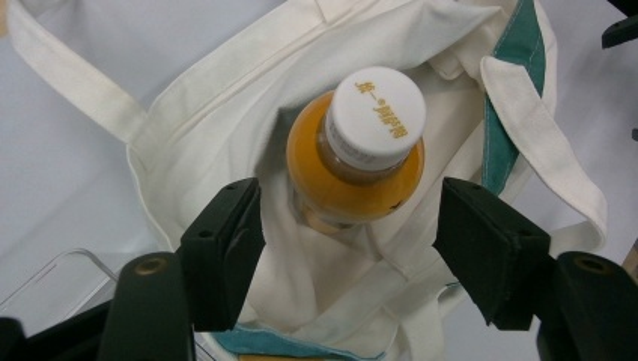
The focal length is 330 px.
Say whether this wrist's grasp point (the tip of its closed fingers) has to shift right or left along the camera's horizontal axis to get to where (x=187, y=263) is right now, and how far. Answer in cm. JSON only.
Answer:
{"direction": "left", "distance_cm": 3.9}

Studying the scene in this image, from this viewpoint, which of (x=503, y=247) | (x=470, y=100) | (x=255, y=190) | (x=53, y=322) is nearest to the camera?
(x=503, y=247)

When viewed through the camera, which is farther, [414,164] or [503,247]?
[414,164]

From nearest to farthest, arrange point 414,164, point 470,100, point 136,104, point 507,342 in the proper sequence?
point 414,164, point 136,104, point 507,342, point 470,100

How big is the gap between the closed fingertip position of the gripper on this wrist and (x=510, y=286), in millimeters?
55

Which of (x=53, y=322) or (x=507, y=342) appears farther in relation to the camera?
(x=507, y=342)

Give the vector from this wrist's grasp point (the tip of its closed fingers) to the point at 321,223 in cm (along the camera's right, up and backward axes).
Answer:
(-0.8, -2.5, -12.2)

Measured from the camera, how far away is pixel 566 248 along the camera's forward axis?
22.7cm

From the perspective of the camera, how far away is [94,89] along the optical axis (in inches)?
6.97

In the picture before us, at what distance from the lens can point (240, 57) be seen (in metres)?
0.24

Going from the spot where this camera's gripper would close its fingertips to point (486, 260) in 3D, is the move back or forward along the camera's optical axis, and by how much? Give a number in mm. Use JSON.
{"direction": "back", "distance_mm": 35}

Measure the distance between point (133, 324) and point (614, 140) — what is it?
16.18 inches

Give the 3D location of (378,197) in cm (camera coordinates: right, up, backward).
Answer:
(2.4, -0.7, -12.6)

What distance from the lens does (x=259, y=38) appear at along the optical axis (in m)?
0.24

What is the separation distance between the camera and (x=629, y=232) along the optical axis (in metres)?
0.29

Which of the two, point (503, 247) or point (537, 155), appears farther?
point (537, 155)

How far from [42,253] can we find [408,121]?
10.21 inches

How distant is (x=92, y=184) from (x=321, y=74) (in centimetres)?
18.6

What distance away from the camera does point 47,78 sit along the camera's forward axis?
17.9 centimetres

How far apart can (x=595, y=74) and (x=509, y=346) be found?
0.28 m

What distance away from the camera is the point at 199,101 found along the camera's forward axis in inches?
8.91

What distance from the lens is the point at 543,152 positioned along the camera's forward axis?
0.19m

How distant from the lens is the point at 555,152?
7.42 inches

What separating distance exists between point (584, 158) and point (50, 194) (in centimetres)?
44.6

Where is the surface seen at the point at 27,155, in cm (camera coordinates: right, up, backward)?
(-21.0, 1.8, -23.5)

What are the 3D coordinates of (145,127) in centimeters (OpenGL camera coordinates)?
(-10.1, 3.1, -19.1)

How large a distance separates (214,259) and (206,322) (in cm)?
1.6
